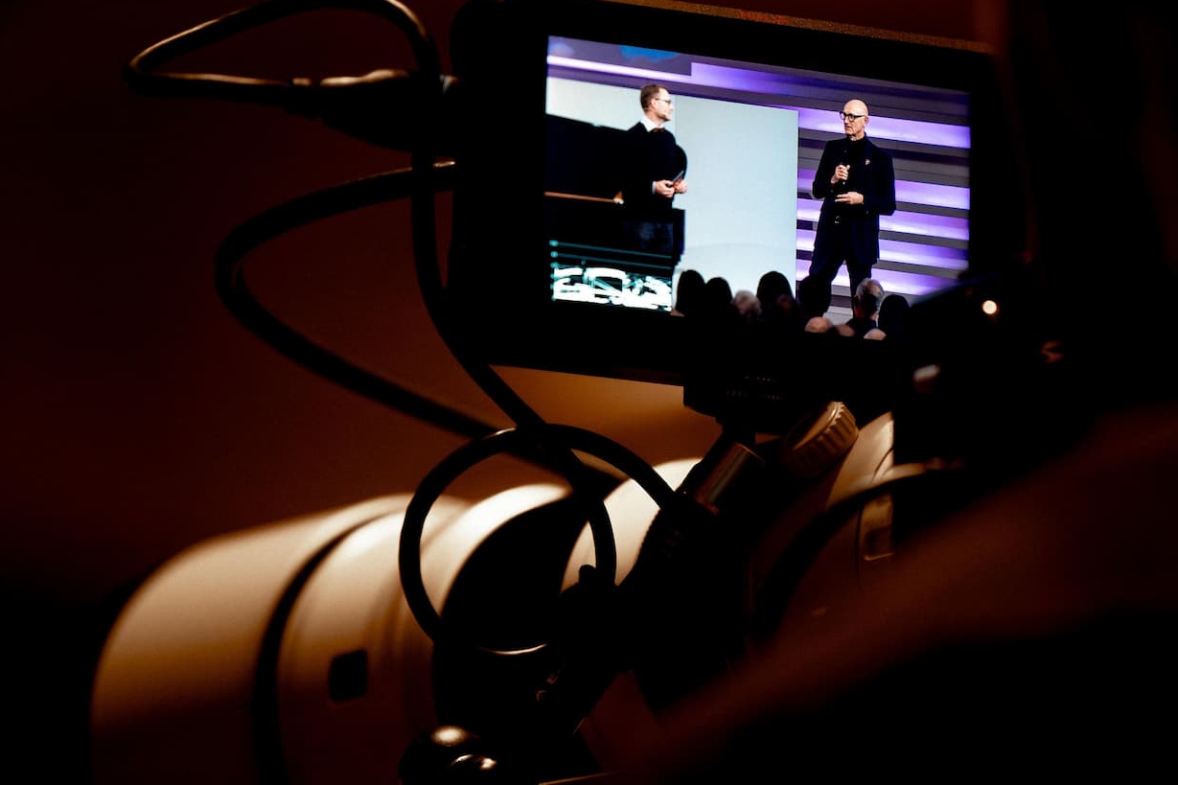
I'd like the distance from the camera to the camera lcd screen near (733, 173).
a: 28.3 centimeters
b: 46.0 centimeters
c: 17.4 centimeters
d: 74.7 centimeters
a: 28.3 centimeters
